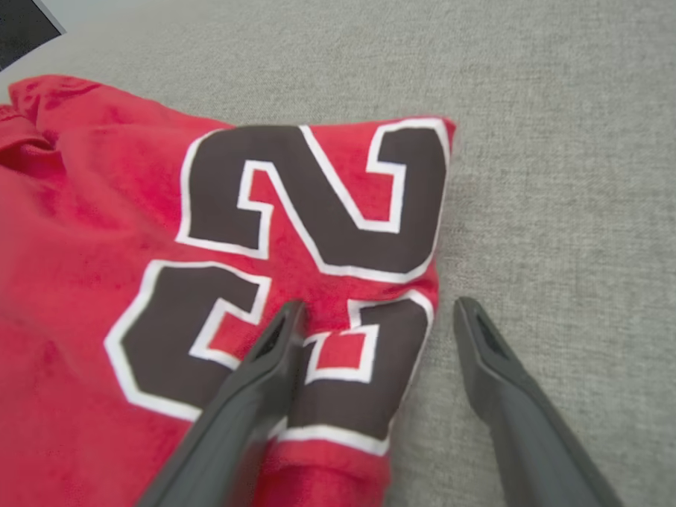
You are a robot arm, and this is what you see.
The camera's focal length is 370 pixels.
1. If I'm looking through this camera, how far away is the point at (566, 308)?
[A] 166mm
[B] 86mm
B
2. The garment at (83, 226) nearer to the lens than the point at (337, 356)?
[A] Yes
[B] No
B
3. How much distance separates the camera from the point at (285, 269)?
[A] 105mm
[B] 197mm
A
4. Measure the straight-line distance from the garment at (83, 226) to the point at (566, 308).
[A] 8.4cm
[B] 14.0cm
B
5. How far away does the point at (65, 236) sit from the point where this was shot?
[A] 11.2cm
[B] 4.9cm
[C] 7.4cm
A
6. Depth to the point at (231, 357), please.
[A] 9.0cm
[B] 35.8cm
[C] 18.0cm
A
